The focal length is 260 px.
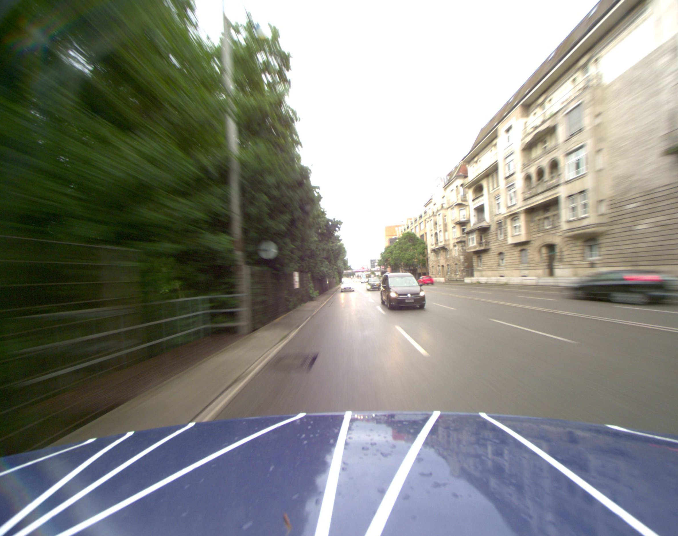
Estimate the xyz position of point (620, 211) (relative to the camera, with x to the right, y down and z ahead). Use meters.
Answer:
(19.99, -3.98, 17.96)

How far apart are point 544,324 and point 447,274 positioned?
152 ft

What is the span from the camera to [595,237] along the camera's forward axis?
781 inches

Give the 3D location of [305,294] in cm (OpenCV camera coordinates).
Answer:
(-210, 167, 1648)

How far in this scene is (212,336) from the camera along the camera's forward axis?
862cm

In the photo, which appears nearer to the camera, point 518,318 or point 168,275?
point 168,275

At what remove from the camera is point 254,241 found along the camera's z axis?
851 cm

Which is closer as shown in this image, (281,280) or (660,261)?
(281,280)

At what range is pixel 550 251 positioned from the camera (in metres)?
25.2

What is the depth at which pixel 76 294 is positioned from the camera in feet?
13.5

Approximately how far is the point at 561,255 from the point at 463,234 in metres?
22.3

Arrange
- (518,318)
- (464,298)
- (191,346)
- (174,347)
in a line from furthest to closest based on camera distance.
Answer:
(464,298), (518,318), (191,346), (174,347)

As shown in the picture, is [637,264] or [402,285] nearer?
[402,285]

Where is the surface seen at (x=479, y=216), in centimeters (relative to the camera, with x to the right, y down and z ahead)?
(2148, -782, 3947)

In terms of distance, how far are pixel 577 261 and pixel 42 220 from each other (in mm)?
30099

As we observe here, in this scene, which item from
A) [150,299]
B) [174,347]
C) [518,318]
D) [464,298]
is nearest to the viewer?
[150,299]

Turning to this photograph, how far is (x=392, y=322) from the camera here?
9435mm

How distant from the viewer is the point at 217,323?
788 centimetres

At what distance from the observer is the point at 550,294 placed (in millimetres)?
16577

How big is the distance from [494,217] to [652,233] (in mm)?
18592

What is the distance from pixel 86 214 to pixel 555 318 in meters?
12.3

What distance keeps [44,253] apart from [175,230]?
1.72 m

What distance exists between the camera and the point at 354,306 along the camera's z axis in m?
15.8
